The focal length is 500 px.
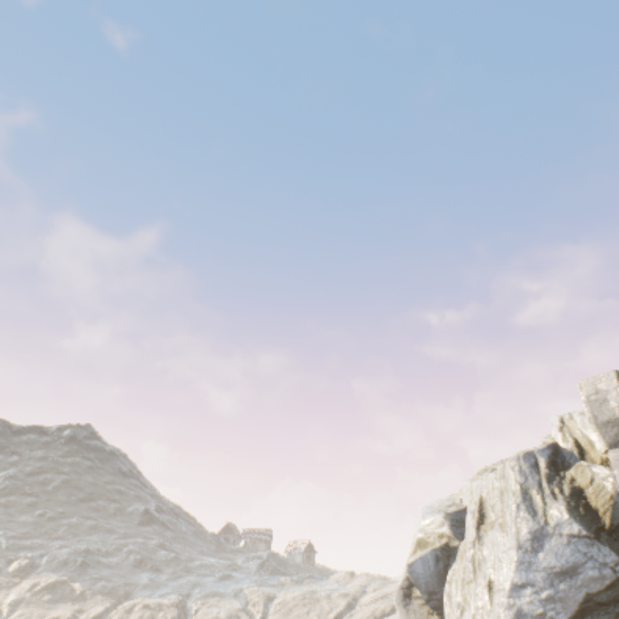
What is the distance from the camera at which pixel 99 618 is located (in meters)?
56.3

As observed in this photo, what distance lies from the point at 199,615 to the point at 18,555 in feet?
105

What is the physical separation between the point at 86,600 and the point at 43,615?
6.22 meters

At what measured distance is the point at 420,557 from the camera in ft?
105

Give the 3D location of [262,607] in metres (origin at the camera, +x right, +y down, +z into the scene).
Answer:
(-6.38, 37.29, 63.02)

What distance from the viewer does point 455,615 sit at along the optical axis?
27.5 m

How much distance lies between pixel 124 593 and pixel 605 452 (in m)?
62.8

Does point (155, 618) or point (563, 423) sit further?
point (155, 618)

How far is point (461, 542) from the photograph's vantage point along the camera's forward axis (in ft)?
102

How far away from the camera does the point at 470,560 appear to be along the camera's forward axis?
1091 inches

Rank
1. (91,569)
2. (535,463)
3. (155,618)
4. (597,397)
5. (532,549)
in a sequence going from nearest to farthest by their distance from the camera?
(597,397) < (532,549) < (535,463) < (155,618) < (91,569)

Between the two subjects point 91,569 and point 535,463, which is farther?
point 91,569

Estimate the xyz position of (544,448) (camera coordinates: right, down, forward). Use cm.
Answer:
(1196, 725, 2770)

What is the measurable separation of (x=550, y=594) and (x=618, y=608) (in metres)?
2.37

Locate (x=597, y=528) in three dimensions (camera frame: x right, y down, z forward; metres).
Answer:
(12.27, 9.52, 23.39)

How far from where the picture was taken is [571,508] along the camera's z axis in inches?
954

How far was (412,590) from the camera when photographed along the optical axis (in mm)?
34367

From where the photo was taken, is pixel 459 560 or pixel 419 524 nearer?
pixel 459 560

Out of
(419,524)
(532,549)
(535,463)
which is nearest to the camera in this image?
(532,549)

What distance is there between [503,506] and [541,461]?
301cm

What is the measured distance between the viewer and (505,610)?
77.3 feet

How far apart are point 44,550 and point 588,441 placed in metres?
78.4

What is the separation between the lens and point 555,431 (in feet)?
95.6
